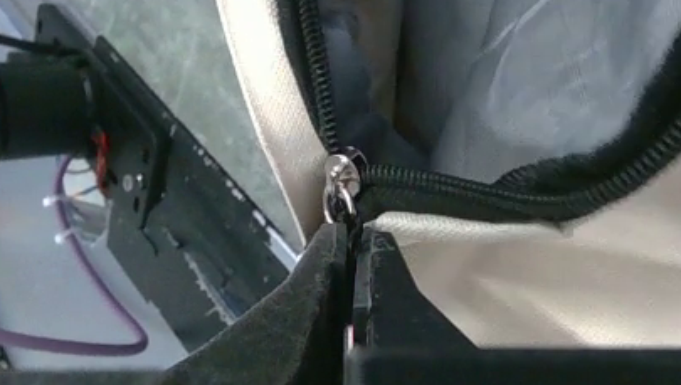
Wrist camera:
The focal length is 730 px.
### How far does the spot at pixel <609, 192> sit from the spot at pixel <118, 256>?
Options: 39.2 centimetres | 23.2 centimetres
39.2 centimetres

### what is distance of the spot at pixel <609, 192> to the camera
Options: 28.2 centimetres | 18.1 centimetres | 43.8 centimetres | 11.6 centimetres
18.1 centimetres

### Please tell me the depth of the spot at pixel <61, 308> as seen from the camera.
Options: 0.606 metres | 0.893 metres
0.606 metres

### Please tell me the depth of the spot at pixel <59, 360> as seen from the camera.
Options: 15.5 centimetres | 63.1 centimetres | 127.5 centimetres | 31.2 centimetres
63.1 centimetres

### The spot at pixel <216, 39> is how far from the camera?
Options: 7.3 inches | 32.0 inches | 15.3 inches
15.3 inches

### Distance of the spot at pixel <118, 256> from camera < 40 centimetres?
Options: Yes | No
No

